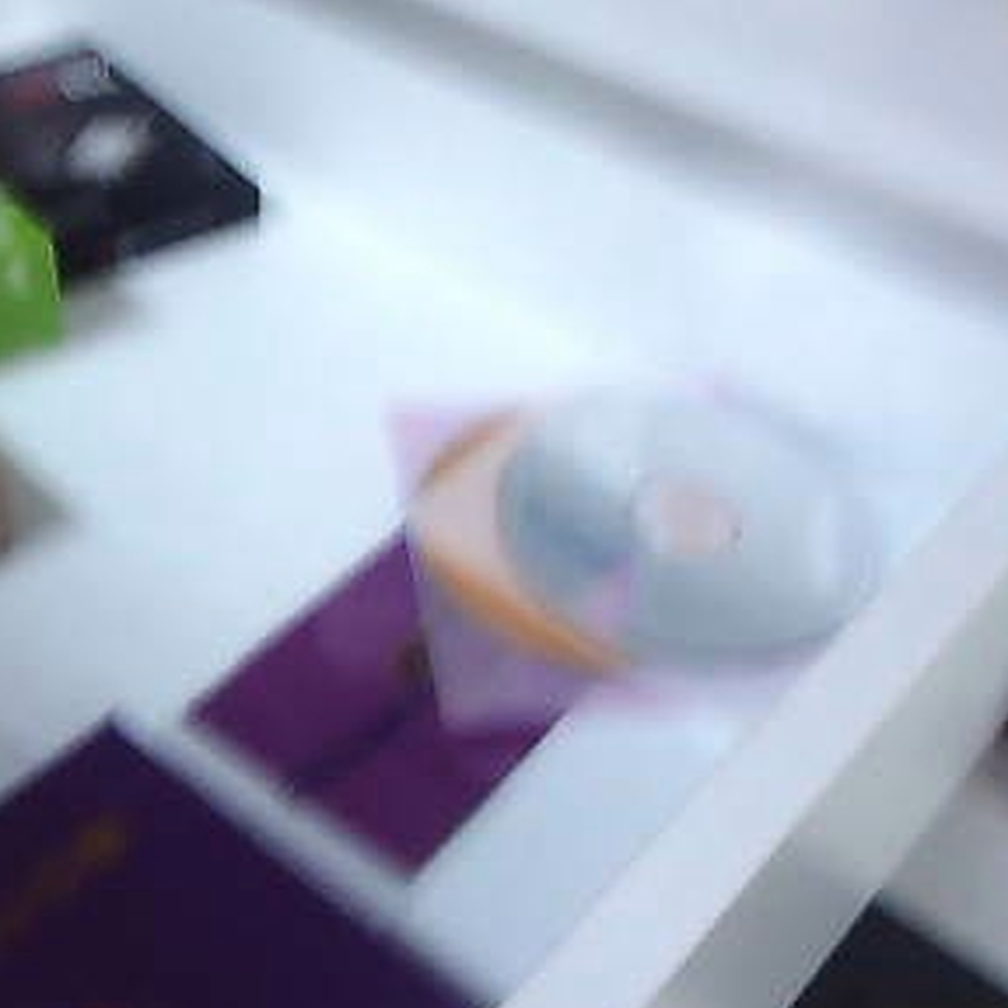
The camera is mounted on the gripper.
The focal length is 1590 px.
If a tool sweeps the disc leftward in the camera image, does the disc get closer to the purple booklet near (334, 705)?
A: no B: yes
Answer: B
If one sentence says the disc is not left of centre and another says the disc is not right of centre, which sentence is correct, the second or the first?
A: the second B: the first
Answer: B
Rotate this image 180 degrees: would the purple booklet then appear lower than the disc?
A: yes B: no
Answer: B
